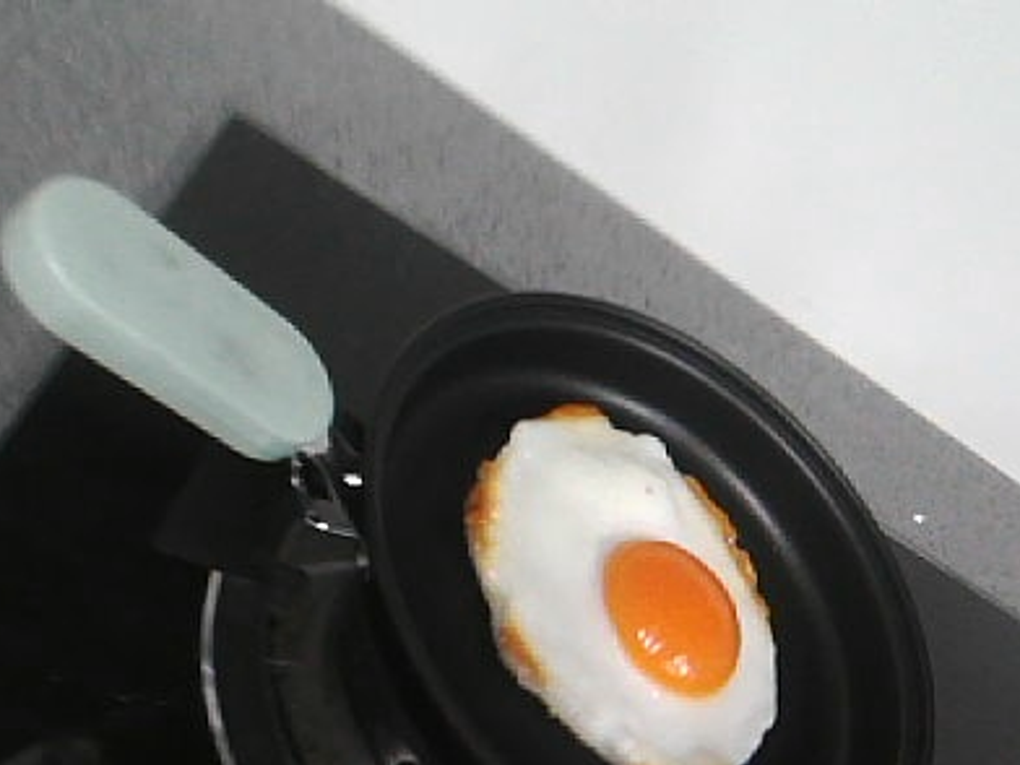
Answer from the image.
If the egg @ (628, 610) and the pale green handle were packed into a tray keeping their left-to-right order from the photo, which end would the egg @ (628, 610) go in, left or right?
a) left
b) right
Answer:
b)
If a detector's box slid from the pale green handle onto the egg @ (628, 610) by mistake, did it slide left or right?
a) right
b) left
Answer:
a)
